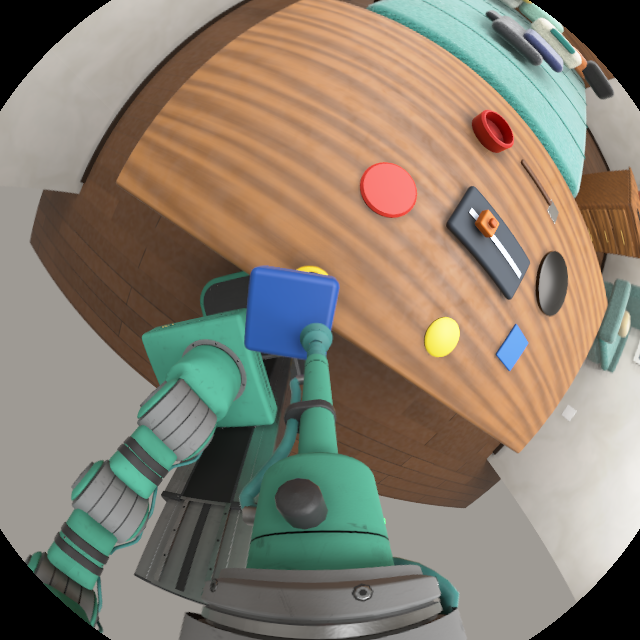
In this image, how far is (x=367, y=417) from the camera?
140.4cm

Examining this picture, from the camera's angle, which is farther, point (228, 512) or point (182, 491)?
point (182, 491)

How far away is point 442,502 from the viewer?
1.861 m

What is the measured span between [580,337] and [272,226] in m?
1.073

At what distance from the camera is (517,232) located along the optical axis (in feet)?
1.197

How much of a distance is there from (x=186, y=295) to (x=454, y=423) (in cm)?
207.9

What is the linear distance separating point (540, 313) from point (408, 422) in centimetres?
125.8

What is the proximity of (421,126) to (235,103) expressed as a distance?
14.51 inches

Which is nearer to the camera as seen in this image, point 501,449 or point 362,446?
point 362,446

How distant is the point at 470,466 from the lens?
1.678 metres

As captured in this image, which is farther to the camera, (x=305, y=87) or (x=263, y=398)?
(x=263, y=398)

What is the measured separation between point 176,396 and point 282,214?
0.342m

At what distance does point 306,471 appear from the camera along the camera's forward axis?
60mm

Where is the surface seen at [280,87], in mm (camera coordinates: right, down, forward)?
(-77, -454, 281)

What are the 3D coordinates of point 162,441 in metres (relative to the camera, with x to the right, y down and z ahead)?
(-0.245, 0.189, 0.265)

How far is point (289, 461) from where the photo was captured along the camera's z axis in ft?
0.216

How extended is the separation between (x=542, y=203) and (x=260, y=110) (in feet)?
2.289

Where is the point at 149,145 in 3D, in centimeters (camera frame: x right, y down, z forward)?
(-36.7, -37.6, 29.5)

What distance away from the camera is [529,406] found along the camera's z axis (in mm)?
508

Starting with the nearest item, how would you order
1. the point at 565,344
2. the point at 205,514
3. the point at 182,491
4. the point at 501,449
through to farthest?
the point at 205,514, the point at 182,491, the point at 565,344, the point at 501,449

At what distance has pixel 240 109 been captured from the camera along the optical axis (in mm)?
292

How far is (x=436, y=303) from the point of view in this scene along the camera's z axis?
1.331ft

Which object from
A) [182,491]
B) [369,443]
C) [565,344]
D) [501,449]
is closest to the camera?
[182,491]
